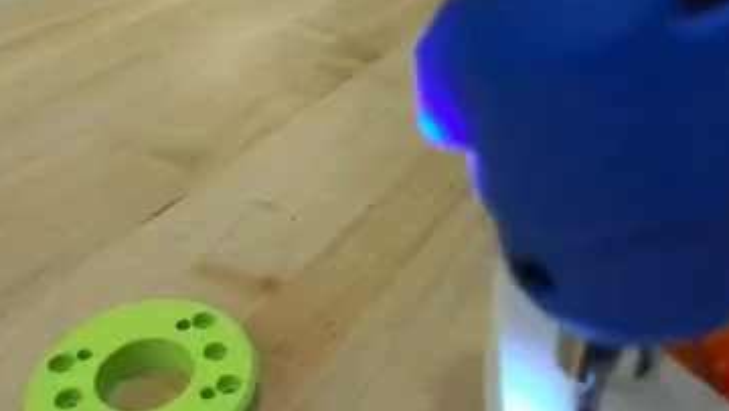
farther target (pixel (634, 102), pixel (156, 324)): Pixel (156, 324)
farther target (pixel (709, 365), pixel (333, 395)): Pixel (333, 395)
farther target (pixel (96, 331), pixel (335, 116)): Pixel (335, 116)
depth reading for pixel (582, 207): 0.075 m
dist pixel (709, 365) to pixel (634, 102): 0.059 m
